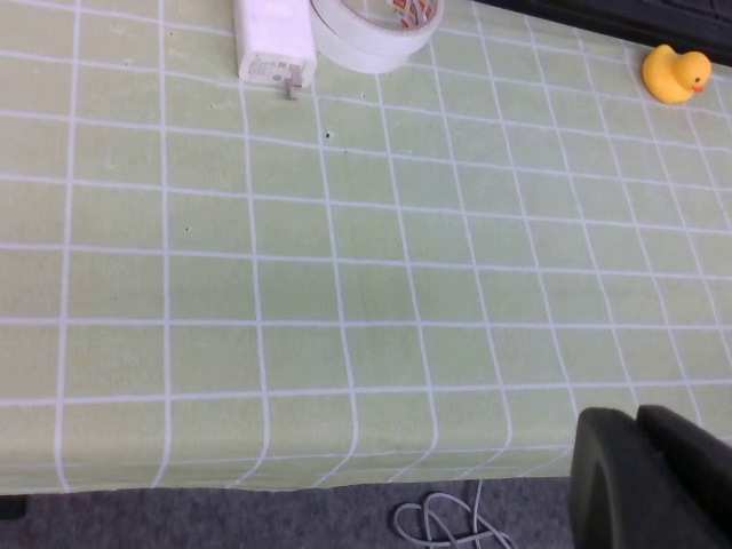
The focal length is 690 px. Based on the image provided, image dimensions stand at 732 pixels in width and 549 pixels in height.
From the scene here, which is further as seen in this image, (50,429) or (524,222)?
(524,222)

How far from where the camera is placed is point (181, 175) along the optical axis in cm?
39.7

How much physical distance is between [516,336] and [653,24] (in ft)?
1.121

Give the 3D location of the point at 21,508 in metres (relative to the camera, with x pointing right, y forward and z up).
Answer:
(-0.484, 0.989, -0.320)

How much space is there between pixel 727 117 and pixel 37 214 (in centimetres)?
56.1

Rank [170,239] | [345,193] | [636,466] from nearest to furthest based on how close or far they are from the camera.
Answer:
[636,466] → [170,239] → [345,193]

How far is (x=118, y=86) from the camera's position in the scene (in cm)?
40.8

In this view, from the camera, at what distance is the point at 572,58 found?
22.43 inches

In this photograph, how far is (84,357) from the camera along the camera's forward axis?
33.5cm

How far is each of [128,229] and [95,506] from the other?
78.9 cm

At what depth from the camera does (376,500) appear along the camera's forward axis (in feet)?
3.853

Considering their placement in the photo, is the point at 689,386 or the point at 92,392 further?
the point at 689,386

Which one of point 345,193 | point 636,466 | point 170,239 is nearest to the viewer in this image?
point 636,466

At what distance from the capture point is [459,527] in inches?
47.47

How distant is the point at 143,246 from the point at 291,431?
126mm

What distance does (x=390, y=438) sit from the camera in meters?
0.378

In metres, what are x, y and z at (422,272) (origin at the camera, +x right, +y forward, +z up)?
(0.038, 0.425, 0.007)

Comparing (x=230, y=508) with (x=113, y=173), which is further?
(x=230, y=508)

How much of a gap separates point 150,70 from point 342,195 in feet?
0.452

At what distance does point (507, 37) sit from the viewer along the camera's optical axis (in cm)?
55.4

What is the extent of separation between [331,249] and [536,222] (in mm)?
156

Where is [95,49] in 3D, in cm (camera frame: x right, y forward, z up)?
(-15.8, 41.4, 13.9)

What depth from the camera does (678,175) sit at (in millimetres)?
552
